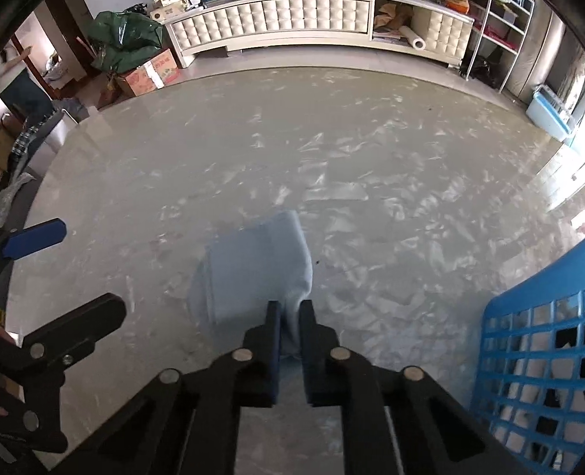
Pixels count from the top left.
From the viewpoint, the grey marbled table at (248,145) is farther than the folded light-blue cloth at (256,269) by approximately 6 centimeters.
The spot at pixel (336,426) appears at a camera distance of 11 centimeters.
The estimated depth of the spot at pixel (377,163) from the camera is 17 centimeters.
